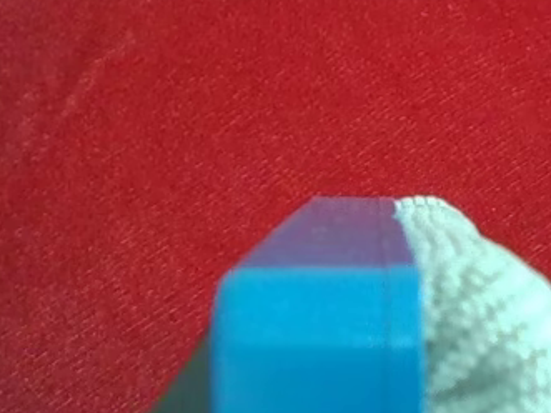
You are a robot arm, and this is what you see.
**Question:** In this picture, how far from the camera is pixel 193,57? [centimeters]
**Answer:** 40.3

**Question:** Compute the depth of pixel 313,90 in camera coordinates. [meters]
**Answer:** 0.410

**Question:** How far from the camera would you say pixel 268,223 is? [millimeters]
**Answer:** 390

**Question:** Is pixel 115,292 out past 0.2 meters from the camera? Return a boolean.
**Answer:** True

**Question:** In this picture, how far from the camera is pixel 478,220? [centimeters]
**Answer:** 40.8

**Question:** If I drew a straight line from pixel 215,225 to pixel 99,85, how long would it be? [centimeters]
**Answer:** 7.0

